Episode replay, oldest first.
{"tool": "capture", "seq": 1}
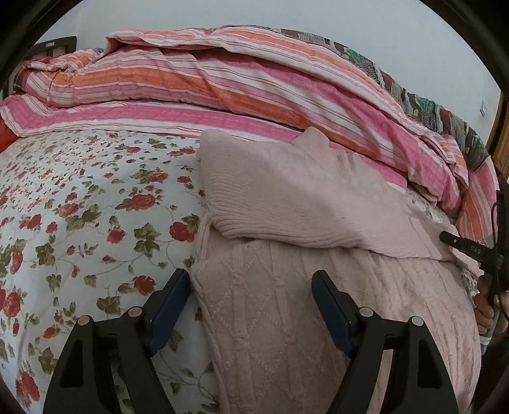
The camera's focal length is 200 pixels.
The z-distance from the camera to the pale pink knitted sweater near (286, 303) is 0.109 meters.
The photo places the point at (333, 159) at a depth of 0.283 meters.
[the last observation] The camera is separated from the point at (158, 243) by 0.119 meters.
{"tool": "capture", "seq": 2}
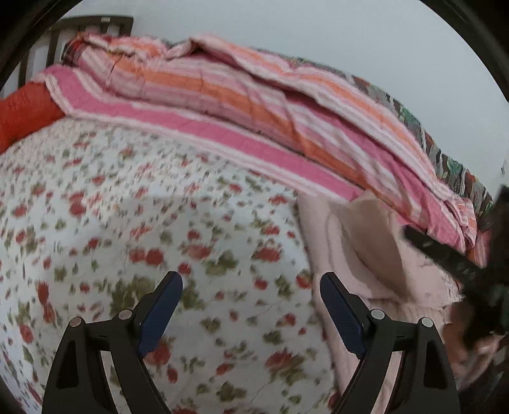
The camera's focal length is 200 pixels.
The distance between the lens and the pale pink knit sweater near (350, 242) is 0.240 meters.
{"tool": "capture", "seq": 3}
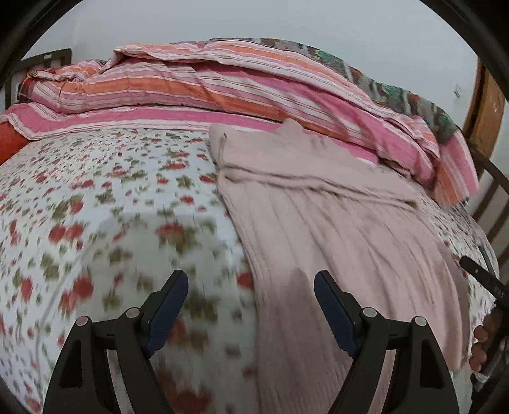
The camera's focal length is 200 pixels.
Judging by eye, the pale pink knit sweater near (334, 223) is 0.193 meters from the camera.
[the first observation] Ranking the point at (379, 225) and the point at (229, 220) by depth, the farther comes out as the point at (379, 225).
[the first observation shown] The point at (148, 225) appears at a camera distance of 0.127 meters.
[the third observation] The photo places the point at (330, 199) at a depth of 0.226 meters.
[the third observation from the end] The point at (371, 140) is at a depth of 0.319 meters.
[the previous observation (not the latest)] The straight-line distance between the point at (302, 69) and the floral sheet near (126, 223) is 0.436 meters.
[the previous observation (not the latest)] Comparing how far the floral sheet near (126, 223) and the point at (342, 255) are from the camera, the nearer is the floral sheet near (126, 223).
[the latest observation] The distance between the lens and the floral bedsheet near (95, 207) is 0.143 meters.
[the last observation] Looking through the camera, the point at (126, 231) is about 0.133 meters away.
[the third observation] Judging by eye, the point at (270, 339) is 0.101 meters from the camera.
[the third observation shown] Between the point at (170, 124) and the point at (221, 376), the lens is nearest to the point at (221, 376).
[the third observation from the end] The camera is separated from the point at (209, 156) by 0.171 meters.
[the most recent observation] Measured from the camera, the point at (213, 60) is 0.313 meters away.
